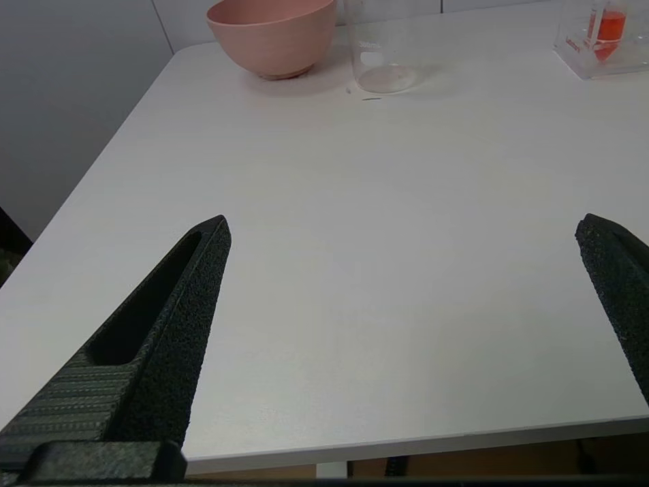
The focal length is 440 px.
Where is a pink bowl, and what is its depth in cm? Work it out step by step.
Position in the image: (272, 33)
Opposite edges: (216, 39), (331, 39)
Size in pixels = 331 − 216 = 115 px
Actual size ≈ 12.3 cm
Depth = focal length × actual size ÷ size in pixels = 440 × 12.3 ÷ 115 = 47.1 cm
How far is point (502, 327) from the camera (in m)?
0.249
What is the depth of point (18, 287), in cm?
31.6
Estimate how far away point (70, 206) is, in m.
0.378
